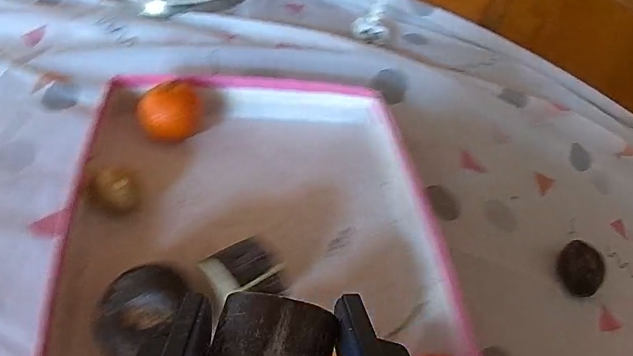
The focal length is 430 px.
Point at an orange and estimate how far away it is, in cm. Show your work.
Pixel: (169, 111)
Edge pixels: (139, 123), (202, 101)
Size in the image = √((202 − 139)² + (123 − 101)²) = 67 px
True size ≈ 4.2 cm
Depth = focal length × true size ÷ size in the image = 430 × 4.2 ÷ 67 = 27.0 cm
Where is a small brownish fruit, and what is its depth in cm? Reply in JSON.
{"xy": [114, 187], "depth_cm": 21.4}
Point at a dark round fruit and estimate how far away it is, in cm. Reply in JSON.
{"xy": [140, 312], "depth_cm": 16.7}
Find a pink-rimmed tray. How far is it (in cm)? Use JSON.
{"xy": [397, 154], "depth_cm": 26.1}
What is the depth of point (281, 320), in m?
0.098
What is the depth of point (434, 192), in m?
0.283
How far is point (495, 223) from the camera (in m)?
0.276
